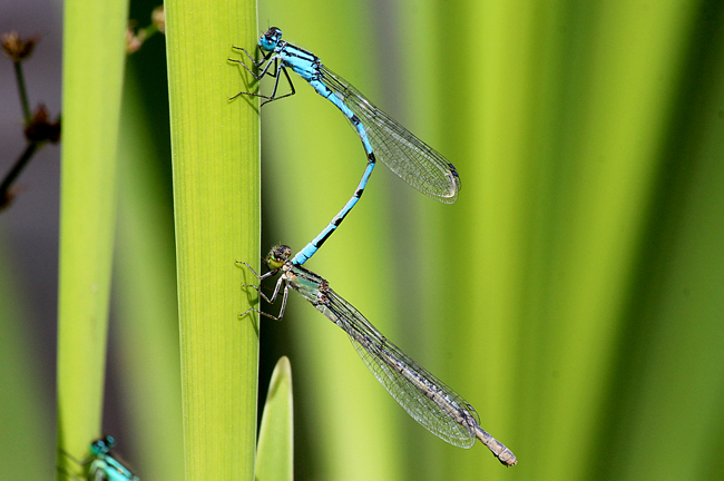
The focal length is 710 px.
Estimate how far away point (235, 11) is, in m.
0.046
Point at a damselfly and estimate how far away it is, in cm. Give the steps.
Position in the image: (384, 359)
Endpoints: (266, 258), (509, 465)
Span in pixels = √((509 - 266)² + (465 - 258)²) = 319 px
Physical span ≈ 3.4 cm
Distance from the camera = focal length · physical span / span in pixels = 710 · 3.4 / 319 = 7.6 cm
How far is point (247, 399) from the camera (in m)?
0.048
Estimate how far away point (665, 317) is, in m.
0.060
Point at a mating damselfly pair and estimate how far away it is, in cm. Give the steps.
Position in the image: (316, 287)
Endpoints: (280, 30), (447, 441)
Span in pixels = √((447 - 280)² + (441 - 30)²) = 444 px
Physical span ≈ 4.7 cm
Distance from the camera = focal length · physical span / span in pixels = 710 · 4.7 / 444 = 7.5 cm
